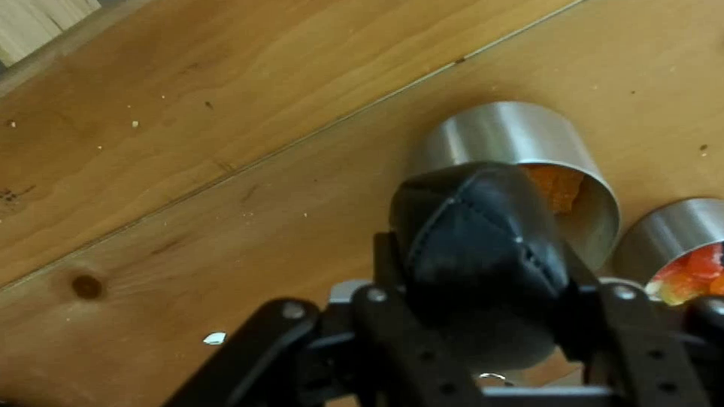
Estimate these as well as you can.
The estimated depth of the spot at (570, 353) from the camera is 14.0 centimeters.
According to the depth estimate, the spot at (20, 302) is 31.8 centimeters from the camera.
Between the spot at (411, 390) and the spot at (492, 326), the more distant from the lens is the spot at (492, 326).
